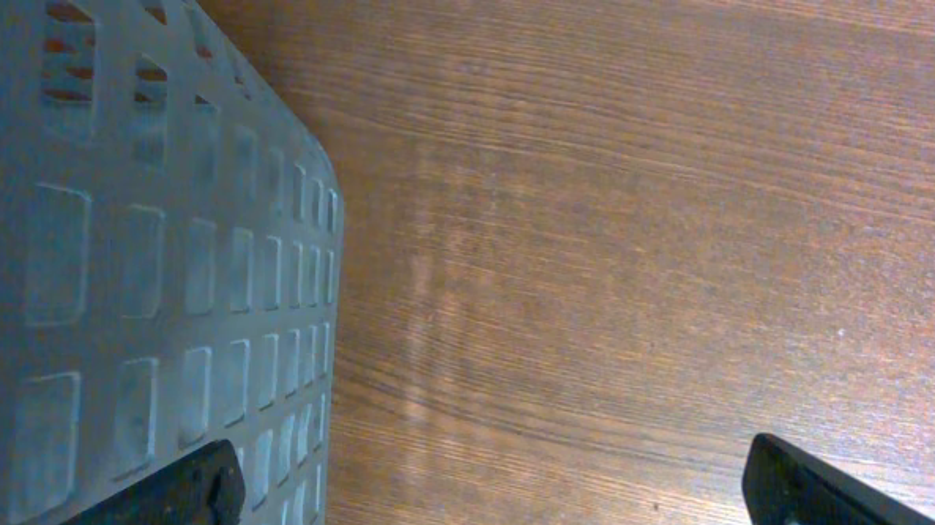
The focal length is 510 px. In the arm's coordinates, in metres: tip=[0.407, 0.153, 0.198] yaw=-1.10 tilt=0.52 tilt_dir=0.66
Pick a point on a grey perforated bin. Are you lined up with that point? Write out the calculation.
Grey perforated bin: at (167, 210)
Spot straight below the gripper: (532, 359)
Error right in the image: about -0.087 m
Error up in the image: about 0.053 m
Image right, in the arm's axes = (cos(yaw), sin(yaw)) = (cos(-1.10), sin(-1.10)) = (0.454, -0.891)
Image up, in the arm's axes = (-sin(yaw), cos(yaw)) = (0.891, 0.454)
Move = error right * image right + error up * image up = -0.087 * (0.454, -0.891) + 0.053 * (0.891, 0.454) = (0.008, 0.102) m
Goal = tip + move = (0.407, 0.153) + (0.008, 0.102) = (0.415, 0.255) m
Length of the move = sqrt(0.008^2 + 0.102^2) = 0.102 m
Lined up (within 0.02 m)? 0.102 >= 0.02, so no
